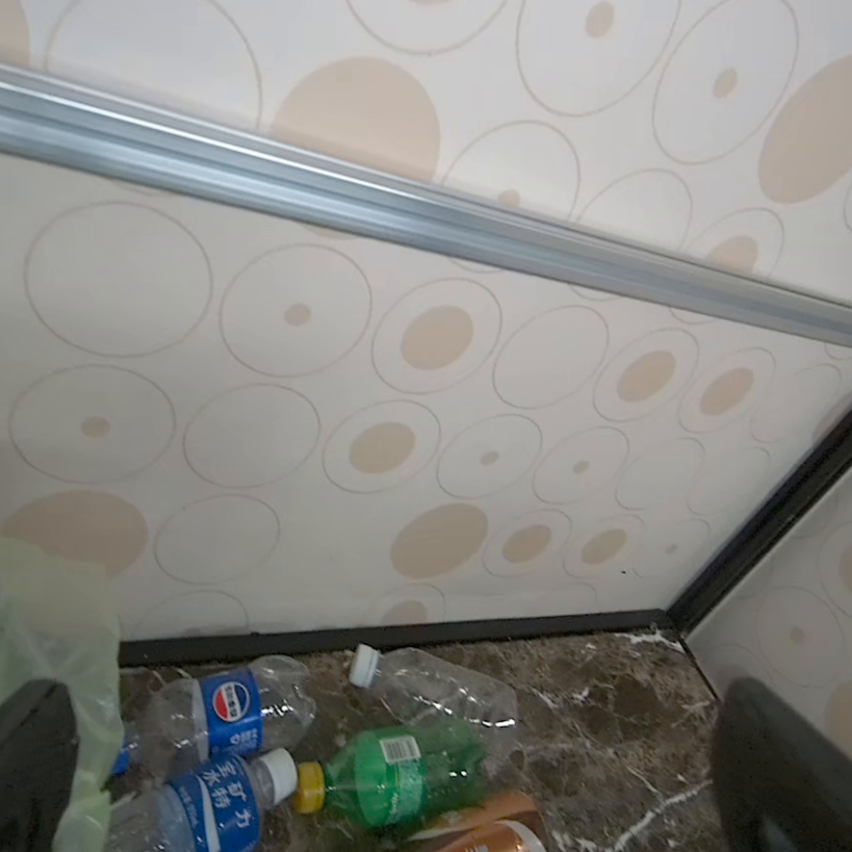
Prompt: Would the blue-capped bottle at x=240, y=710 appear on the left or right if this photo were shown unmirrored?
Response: left

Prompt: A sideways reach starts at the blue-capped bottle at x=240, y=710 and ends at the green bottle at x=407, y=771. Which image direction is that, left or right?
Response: right

